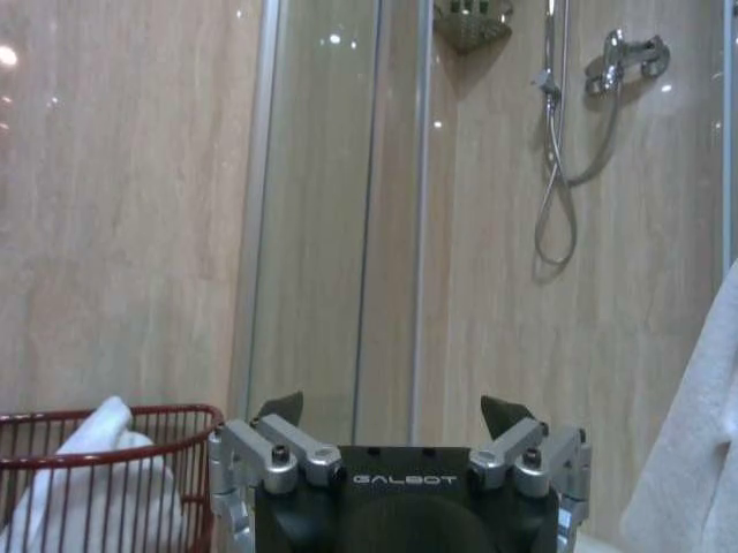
quick check: the surface at column 592, row 307 or the hamper at column 104, row 477 closer to cam? Format: JSON -> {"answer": "hamper at column 104, row 477"}
Can you measure the surface at column 473, row 388 to the hamper at column 104, row 477? Answer in cm. Format: JSON -> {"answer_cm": 112.6}
Check which of the surface at column 473, row 388 and the surface at column 604, row 332 is farther from the camera. Format: JSON -> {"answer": "surface at column 473, row 388"}
Report the depth value at the surface at column 482, row 161. Answer in cm. Format: JSON -> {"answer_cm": 145.8}
What's the distance from my viewpoint to the surface at column 614, row 487? Answer in cm. Format: JSON -> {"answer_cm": 106.1}
At what distance from the camera does the surface at column 174, row 310 appear? Answer in cm. Format: JSON -> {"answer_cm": 77.6}
How long would a straight line from the surface at column 592, row 307 to the surface at column 174, row 310 be? Answer in cm. Format: JSON -> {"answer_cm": 114.3}
So how far away from us is the surface at column 383, row 60 in this picture? Answer in cm. Format: JSON -> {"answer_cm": 66.3}
